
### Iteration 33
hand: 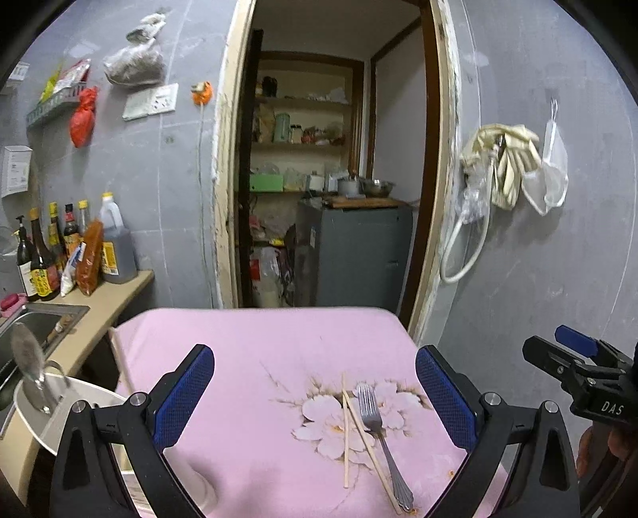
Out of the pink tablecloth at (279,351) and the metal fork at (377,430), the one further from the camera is the pink tablecloth.
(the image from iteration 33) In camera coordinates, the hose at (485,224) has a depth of 61.3 cm.

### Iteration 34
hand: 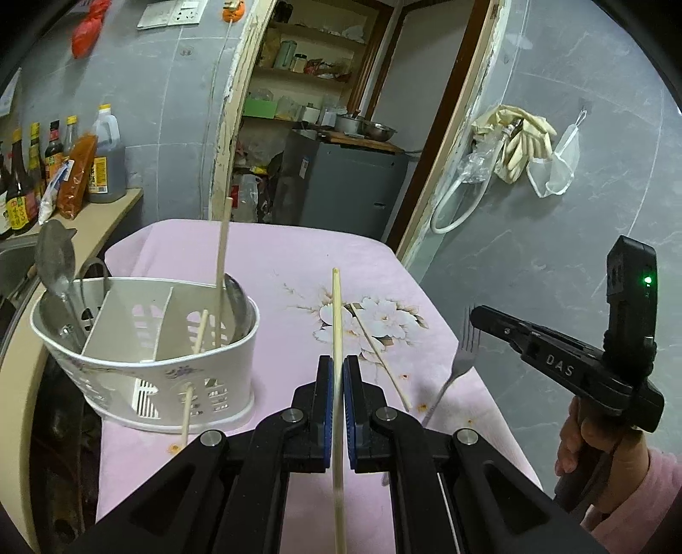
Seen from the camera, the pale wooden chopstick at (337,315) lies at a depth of 15.3 cm.
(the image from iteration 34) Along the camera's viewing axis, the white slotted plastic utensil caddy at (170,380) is 13.1 cm out.

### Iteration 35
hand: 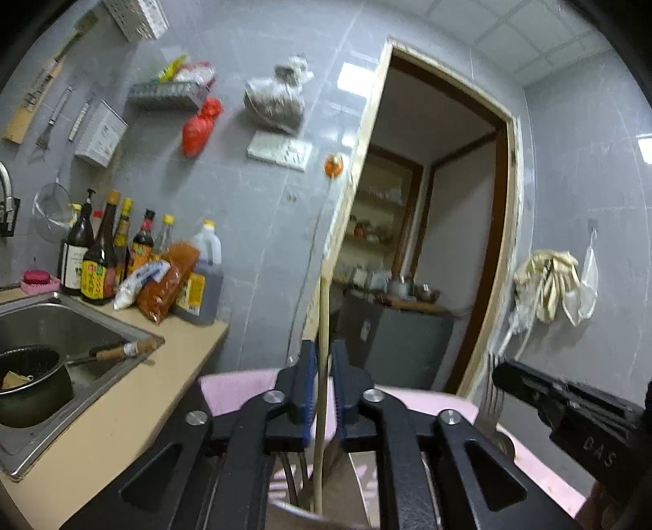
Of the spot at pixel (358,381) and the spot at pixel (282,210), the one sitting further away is the spot at pixel (282,210).
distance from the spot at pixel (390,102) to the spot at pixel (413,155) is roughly 68.5 cm
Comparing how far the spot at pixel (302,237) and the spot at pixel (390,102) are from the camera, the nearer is the spot at pixel (302,237).
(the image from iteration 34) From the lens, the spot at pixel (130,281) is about 15.3 cm away.
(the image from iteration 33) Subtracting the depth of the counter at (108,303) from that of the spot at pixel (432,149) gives 29.4 cm.

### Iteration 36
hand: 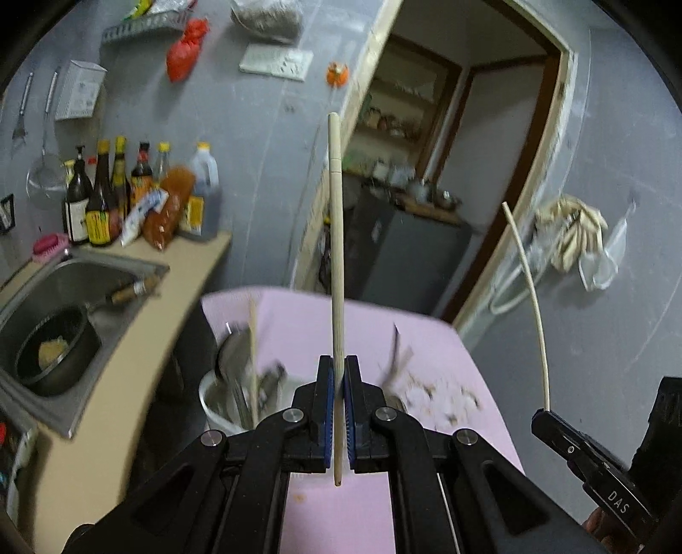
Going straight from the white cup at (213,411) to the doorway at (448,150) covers 198.1 cm.
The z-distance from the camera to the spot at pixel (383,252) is 118.5 cm.
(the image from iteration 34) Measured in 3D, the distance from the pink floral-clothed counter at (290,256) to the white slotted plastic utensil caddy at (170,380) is 33.0 cm.
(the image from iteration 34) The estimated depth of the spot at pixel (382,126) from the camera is 111.3 cm.
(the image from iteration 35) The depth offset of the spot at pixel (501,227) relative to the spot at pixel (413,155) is -105.9 cm.
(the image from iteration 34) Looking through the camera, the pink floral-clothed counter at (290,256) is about 43.8 cm away.
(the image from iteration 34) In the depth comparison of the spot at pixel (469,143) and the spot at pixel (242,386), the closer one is the spot at pixel (242,386).
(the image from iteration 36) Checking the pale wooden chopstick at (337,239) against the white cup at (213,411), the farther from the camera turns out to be the white cup.
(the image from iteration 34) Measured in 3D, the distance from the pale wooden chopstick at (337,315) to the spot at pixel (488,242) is 83.1 cm.
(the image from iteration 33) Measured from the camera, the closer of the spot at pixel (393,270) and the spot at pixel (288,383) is the spot at pixel (288,383).
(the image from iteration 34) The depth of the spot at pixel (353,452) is 7.0 cm.
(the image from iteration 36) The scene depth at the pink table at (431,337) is 56.4 cm.
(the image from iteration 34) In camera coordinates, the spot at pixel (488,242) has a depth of 77.5 cm.
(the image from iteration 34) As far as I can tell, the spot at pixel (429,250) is 100.8 cm from the camera.
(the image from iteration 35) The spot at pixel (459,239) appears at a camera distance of 138.4 cm.
